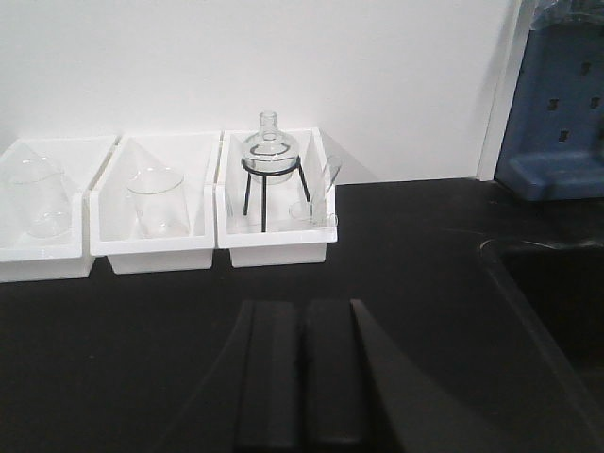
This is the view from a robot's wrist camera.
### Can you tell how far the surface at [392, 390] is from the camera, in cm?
Its depth is about 7.9 centimeters.

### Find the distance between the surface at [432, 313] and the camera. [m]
0.575 meters or so.

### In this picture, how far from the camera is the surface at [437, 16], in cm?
Somewhere near 68.6 centimeters.

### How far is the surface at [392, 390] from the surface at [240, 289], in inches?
Around 21.3 inches.

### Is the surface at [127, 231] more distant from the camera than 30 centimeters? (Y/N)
Y

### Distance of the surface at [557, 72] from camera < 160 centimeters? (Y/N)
Y

